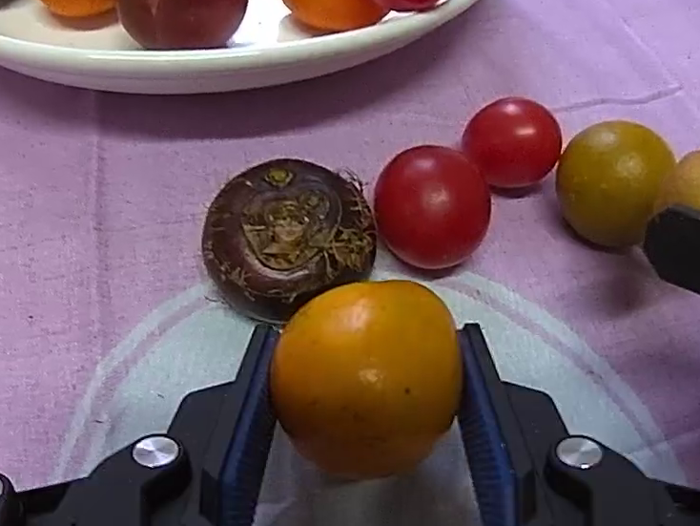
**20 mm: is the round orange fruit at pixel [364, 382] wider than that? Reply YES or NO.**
YES

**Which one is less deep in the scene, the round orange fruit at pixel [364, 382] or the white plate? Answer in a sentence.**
Between the round orange fruit at pixel [364, 382] and the white plate, the lens is nearest to the round orange fruit.

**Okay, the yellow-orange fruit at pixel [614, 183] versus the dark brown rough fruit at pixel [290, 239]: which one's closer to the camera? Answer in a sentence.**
Checking the yellow-orange fruit at pixel [614, 183] against the dark brown rough fruit at pixel [290, 239], the one with less depth is the dark brown rough fruit.

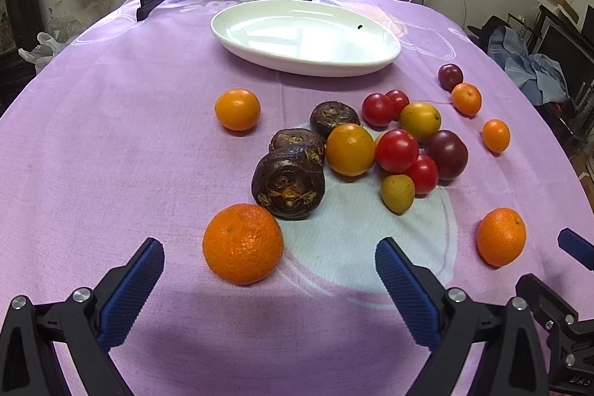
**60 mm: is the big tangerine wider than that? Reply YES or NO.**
NO

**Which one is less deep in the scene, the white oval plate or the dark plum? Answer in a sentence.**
Between the white oval plate and the dark plum, the lens is nearest to the dark plum.

